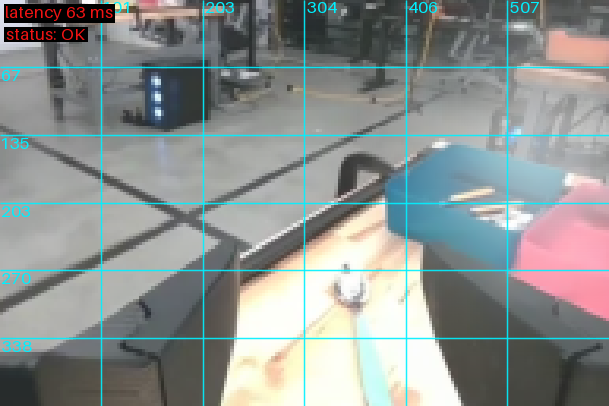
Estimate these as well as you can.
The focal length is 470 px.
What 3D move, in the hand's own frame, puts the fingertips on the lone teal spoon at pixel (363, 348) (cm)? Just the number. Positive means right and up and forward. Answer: (+5.8, -23.7, +25.5)
